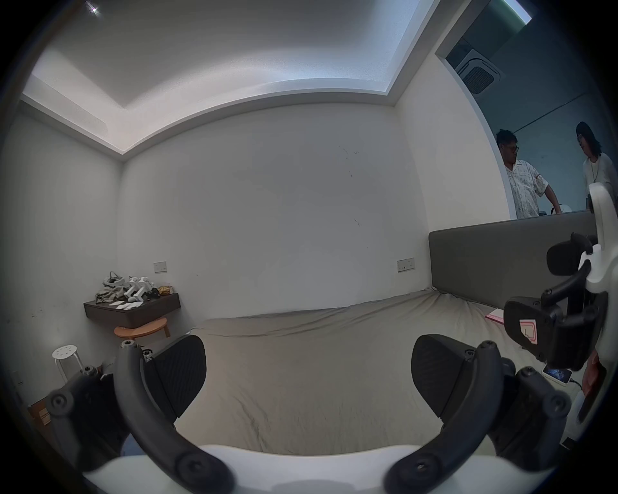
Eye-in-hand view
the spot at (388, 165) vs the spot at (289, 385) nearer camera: The spot at (289, 385)
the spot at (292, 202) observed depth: 1.4 metres
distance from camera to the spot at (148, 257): 1.3 metres
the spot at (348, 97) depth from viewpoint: 1.3 metres
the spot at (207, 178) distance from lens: 1.4 metres
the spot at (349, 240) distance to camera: 1.4 metres
